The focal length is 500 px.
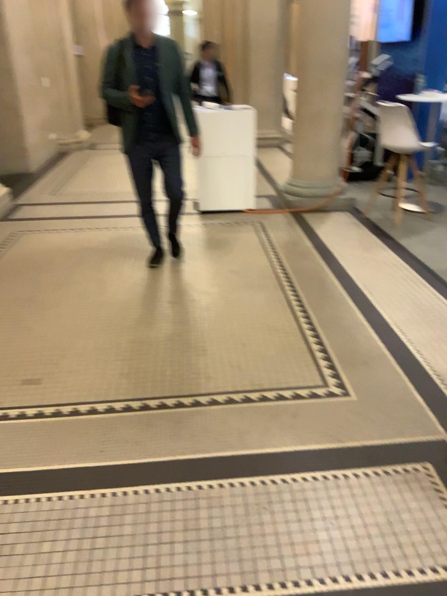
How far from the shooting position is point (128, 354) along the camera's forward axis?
108 inches

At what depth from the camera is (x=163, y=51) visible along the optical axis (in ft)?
11.3

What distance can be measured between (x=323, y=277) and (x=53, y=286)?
1971mm

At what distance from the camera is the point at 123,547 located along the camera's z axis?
5.45ft

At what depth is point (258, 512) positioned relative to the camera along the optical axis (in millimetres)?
1776

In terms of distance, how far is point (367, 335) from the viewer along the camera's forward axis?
288 centimetres

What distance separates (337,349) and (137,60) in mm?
2345

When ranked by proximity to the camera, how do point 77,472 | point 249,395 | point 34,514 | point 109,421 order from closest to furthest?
point 34,514 < point 77,472 < point 109,421 < point 249,395

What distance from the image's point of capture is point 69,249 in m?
4.33

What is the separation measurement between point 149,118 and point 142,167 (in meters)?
0.37

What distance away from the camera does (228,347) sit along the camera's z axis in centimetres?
280

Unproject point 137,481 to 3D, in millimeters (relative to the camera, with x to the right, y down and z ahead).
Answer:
(-334, 712, 1911)

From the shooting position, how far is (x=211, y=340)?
2869 mm

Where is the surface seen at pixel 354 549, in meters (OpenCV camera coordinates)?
(0.42, 0.83, 1.63)

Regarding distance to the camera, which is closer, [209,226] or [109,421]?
[109,421]

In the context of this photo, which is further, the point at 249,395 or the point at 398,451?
the point at 249,395

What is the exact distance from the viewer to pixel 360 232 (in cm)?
459

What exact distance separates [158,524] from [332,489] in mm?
655

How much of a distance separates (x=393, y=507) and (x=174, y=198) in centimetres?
269

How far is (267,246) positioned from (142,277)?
1.17m

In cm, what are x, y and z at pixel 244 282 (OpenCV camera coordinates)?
(14, -11, 360)

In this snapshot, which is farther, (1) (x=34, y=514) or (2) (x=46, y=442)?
(2) (x=46, y=442)

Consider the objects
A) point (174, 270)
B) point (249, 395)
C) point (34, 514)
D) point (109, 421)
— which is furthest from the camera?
point (174, 270)
